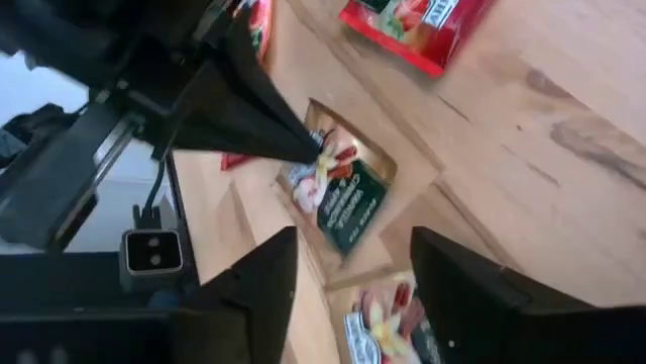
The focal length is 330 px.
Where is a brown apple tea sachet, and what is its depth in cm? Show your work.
Position in the image: (335, 188)
Opposite edges: (306, 236), (356, 129)
Apparent size = sqrt((356 - 306)**2 + (236 - 129)**2) = 118 px
True size ~ 6.5 cm
Depth = focal length * true size / apparent size = 330 * 6.5 / 118 = 18.2 cm
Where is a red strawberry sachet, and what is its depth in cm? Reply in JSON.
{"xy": [420, 28], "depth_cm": 13.9}
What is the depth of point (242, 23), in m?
0.16
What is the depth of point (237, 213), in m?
0.25
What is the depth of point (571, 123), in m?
0.10
